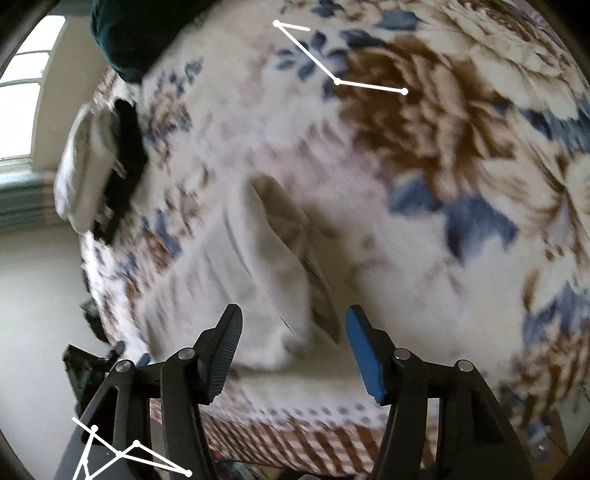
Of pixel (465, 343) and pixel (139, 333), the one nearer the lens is pixel (465, 343).
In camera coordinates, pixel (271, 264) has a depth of 16.2 centimetres.
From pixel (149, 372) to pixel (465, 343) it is 21.1 centimetres.
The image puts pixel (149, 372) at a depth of 6.4 centimetres.
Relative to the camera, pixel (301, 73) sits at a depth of 19.2 centimetres.
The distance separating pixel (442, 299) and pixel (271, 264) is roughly 13.7 centimetres.
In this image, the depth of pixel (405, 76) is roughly 14.4 centimetres.
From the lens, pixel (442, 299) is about 14.8 centimetres away.
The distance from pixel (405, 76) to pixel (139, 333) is 74.0 centimetres.
